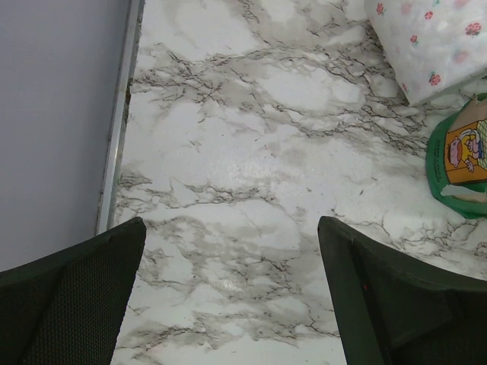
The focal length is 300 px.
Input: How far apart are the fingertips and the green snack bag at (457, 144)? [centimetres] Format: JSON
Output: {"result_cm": 22.3}
